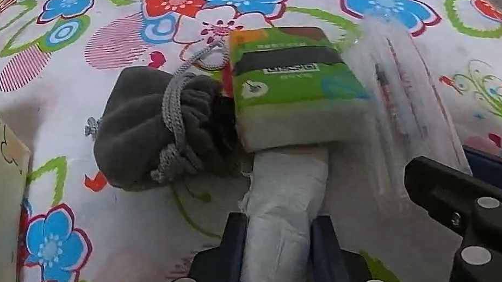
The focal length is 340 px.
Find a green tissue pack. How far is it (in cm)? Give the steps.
Pixel: (300, 89)
Endpoints: (232, 92), (358, 80)
Span in the image = sqrt((358 - 232)**2 + (92 - 80)**2) = 127 px
Physical span ~ 5.2 cm
Distance = focal length * physical span / span in the image = 340 * 5.2 / 127 = 13.9 cm
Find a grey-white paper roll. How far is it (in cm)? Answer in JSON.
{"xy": [281, 220], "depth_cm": 11.2}
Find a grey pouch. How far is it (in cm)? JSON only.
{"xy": [159, 127], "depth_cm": 12.2}
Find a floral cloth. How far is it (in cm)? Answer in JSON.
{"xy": [382, 2], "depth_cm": 23.7}
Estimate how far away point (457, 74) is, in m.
0.188
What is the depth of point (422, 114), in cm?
12.8
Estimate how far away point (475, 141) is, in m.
0.157
